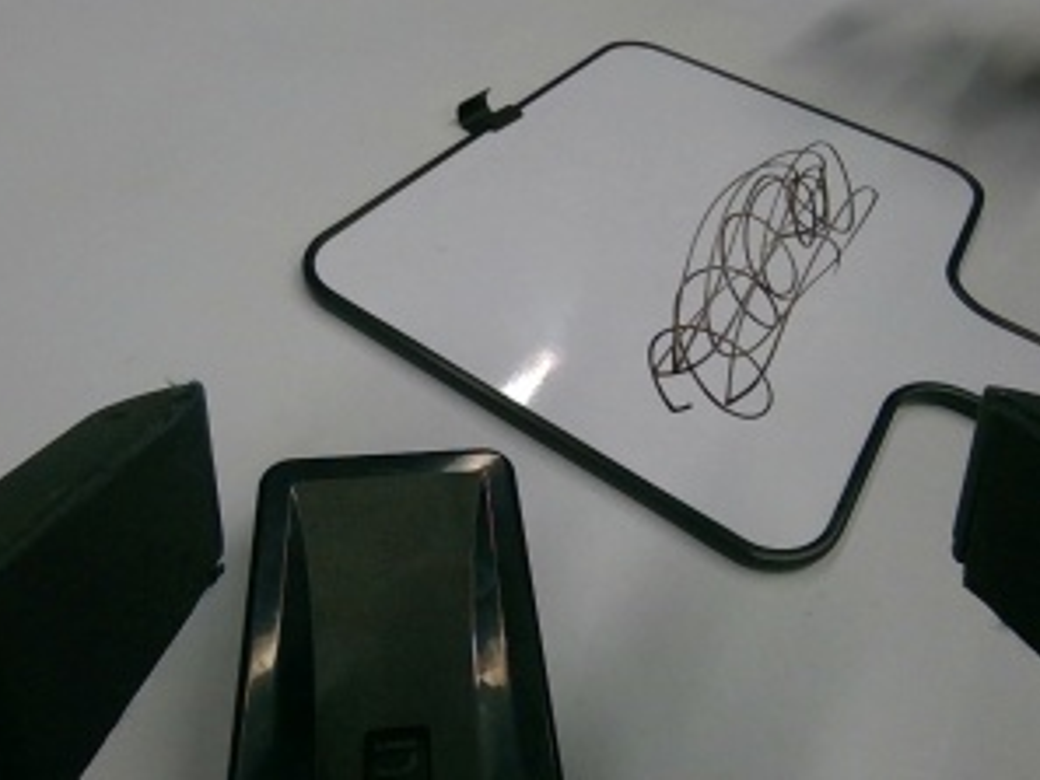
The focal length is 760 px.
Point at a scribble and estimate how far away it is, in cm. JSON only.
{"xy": [789, 211], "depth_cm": 26.2}
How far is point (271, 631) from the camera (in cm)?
13.0
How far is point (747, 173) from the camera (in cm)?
27.5
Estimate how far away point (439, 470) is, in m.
0.15
